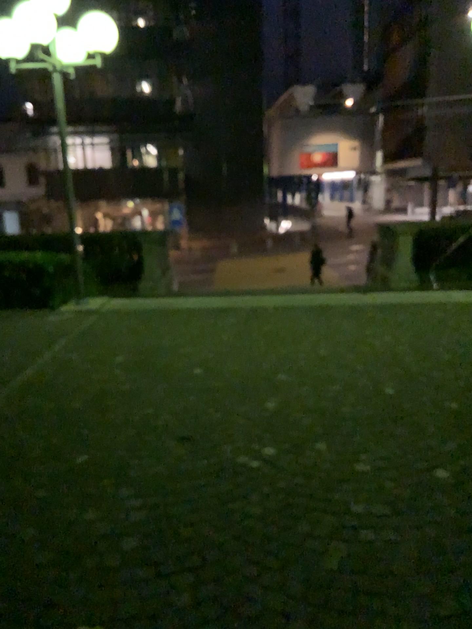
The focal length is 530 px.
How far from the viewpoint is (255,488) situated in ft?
9.14

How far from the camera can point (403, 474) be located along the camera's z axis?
2896mm

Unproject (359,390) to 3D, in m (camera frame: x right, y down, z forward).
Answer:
(0.96, 0.64, 4.14)

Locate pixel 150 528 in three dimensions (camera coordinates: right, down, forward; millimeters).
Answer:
(-398, 1033, 2496)

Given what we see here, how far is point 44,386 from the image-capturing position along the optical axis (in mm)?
4422

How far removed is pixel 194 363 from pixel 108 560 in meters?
2.71

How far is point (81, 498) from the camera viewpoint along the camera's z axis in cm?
276

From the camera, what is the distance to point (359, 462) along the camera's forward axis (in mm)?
3041

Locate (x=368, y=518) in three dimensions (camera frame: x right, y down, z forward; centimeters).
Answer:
(63, 99, 251)

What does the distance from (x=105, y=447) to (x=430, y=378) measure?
8.60 ft

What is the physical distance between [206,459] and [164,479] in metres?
0.31

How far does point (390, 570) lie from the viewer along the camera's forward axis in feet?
7.13

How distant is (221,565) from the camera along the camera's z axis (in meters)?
2.23

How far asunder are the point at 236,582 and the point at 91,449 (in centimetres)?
148

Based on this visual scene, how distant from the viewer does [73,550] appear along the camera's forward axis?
2365mm

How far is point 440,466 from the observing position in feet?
9.72

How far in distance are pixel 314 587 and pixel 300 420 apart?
5.26 feet
